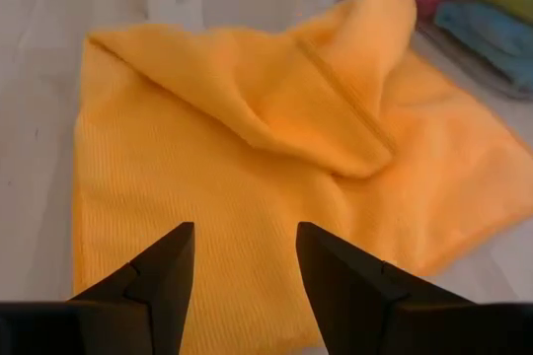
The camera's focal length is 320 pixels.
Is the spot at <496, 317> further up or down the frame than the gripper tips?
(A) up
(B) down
B
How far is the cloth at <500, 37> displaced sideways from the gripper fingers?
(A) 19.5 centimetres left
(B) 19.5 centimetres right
B
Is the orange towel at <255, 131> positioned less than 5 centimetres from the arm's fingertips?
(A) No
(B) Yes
A
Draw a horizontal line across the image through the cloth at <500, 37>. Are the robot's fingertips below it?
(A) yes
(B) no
A
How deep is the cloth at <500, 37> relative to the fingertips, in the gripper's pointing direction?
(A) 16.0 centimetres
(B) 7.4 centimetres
A
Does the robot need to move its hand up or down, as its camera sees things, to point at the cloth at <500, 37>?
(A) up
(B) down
A
